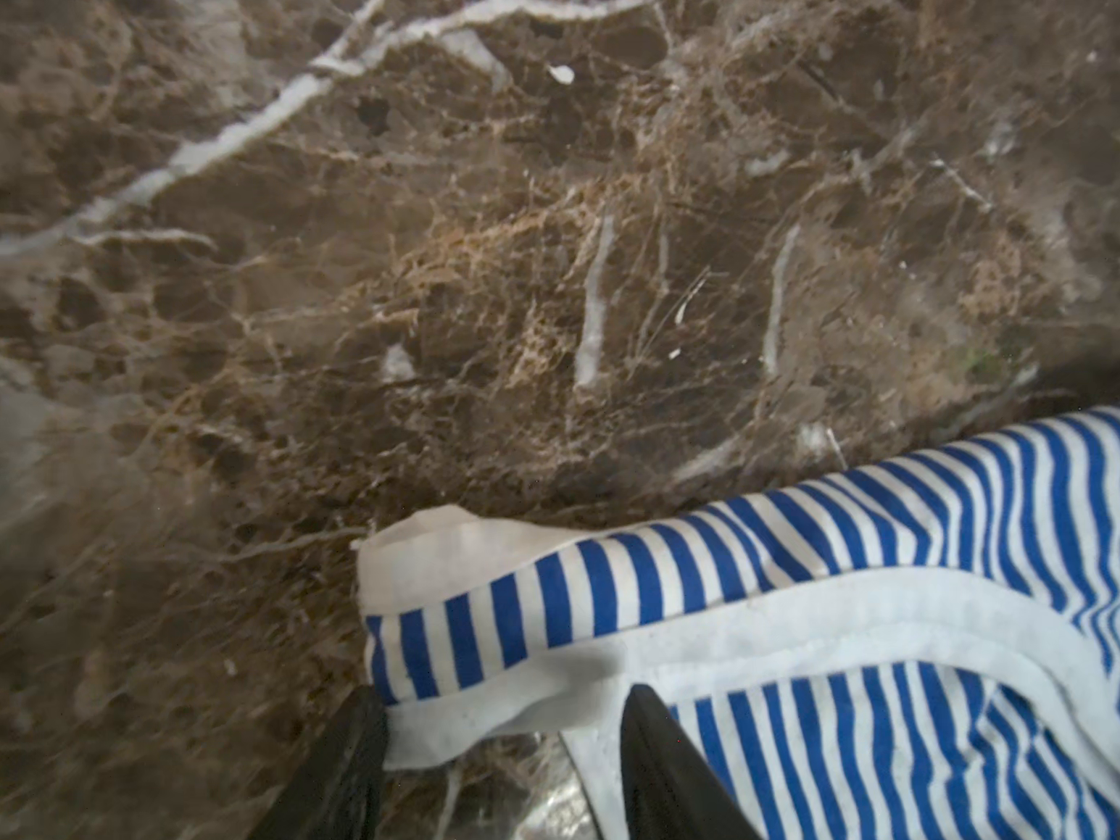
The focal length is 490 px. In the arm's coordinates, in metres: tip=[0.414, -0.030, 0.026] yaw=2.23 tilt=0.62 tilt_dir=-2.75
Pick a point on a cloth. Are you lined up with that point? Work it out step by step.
Cloth: at (916, 635)
Going straight down, the gripper lands at: (502, 708)
Gap right in the picture: about 0.101 m
Gap up in the picture: about 0.006 m
Picture right, in the arm's axes = (cos(yaw), sin(yaw)) = (cos(2.23), sin(2.23)) = (-0.612, 0.790)
Picture up, in the arm's axes = (-sin(yaw), cos(yaw)) = (-0.790, -0.612)
Move = gap right * picture right + gap up * picture up = 0.101 * (-0.612, 0.790) + 0.006 * (-0.790, -0.612) = (-0.067, 0.076) m
Goal = tip + move = (0.414, -0.030) + (-0.067, 0.076) = (0.347, 0.046) m
Distance to move = sqrt((-0.067)^2 + 0.076^2) = 0.101 m
Lined up (within 0.02 m)? 0.101 >= 0.02, so no
